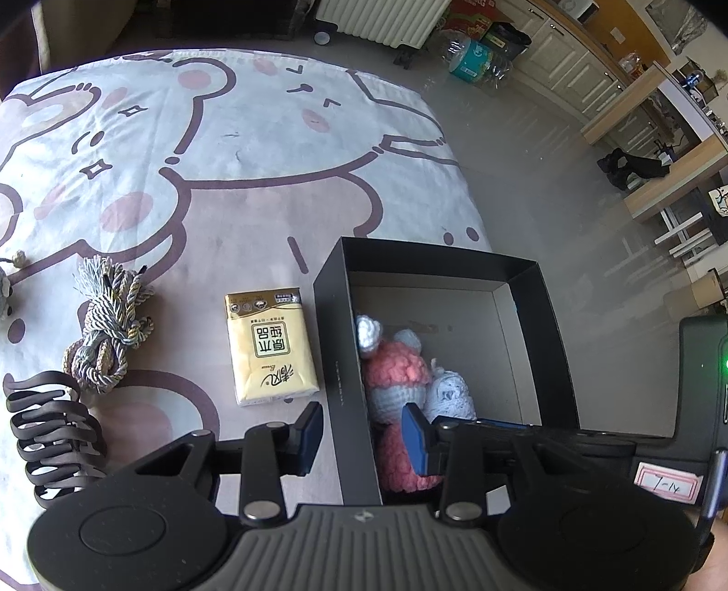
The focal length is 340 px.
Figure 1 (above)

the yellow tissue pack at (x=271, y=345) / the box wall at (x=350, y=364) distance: 5.6 centimetres
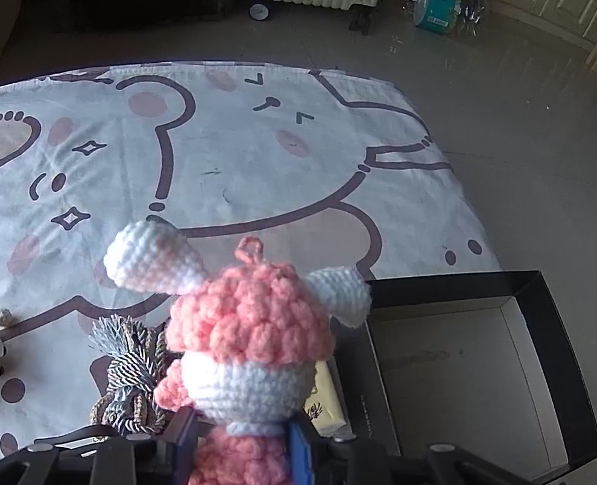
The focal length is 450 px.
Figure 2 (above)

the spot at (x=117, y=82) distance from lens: 51.5 centimetres
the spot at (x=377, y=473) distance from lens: 8.1 centimetres
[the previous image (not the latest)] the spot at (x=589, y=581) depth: 3.1 centimetres
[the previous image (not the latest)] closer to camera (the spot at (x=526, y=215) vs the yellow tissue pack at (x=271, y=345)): the yellow tissue pack at (x=271, y=345)
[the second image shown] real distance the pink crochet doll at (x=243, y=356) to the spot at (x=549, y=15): 229.4 centimetres
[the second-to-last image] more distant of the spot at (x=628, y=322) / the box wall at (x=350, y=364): the spot at (x=628, y=322)
